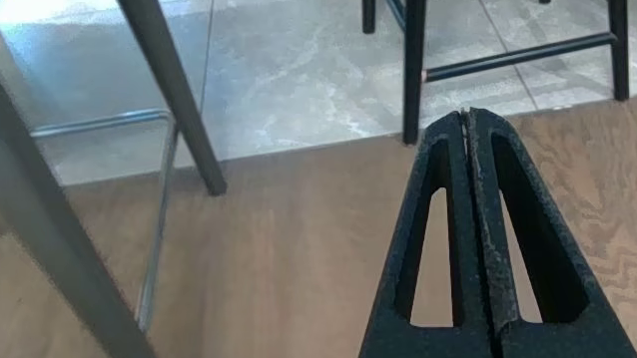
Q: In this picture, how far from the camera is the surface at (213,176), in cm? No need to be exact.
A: The surface at (213,176) sits about 104 cm away.
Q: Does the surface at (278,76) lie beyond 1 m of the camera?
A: yes
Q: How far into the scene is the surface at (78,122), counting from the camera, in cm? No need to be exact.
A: Maybe 128 cm.
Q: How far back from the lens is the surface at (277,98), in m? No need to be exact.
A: The surface at (277,98) sits about 1.24 m away.
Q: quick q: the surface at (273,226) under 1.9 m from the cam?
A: yes
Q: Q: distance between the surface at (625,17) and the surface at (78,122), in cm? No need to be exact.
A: Looks like 100 cm.
